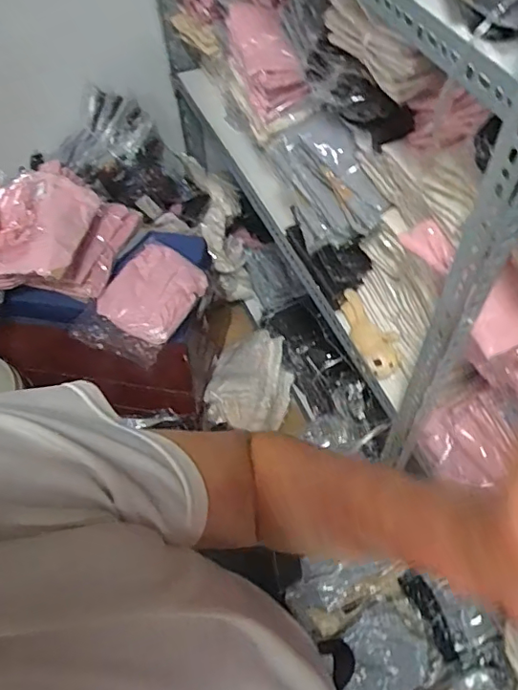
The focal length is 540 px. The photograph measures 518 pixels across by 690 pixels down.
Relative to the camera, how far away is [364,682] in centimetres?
112.5

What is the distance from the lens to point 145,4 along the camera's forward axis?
5.309ft

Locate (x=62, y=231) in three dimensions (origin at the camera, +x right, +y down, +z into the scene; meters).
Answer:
(-0.456, -0.263, 1.241)

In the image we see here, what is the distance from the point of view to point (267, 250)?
5.909 feet

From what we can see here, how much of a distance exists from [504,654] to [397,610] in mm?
281

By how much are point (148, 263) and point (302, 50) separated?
639 millimetres

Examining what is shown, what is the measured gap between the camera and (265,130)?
41.98 inches

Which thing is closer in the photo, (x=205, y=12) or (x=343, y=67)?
(x=343, y=67)

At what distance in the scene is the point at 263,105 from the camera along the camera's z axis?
3.411 feet

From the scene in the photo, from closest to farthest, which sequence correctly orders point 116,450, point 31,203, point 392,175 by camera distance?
point 116,450 < point 392,175 < point 31,203

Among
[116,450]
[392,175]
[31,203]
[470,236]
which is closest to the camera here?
[116,450]

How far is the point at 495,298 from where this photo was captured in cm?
62.1

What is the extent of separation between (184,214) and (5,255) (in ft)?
1.879

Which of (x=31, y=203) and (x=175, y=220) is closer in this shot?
(x=31, y=203)

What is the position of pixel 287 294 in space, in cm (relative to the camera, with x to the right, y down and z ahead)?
(9.2, -16.5, 175.5)

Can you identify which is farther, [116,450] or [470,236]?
[470,236]

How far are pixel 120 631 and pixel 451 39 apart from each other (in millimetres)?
525

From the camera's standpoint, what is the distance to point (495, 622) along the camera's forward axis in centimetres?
105.1

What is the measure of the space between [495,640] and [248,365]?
0.963m

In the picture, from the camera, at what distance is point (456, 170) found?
0.659 m

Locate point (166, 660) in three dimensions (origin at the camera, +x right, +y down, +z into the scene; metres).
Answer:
(-0.043, 0.148, 0.252)

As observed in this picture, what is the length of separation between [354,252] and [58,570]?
0.855 m

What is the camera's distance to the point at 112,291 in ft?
4.330
